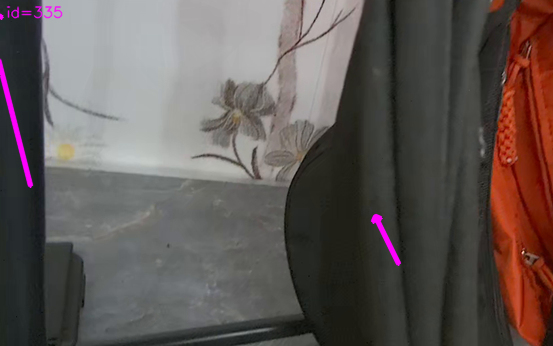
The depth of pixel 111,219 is 55 cm.
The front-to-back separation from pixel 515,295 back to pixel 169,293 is 16 cm.
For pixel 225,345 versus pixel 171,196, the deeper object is pixel 171,196.
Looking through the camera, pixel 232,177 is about 64 cm away.
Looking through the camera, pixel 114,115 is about 66 cm away.
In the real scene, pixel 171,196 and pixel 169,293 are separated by 14 cm, point to point.
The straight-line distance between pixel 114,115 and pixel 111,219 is 16 cm.
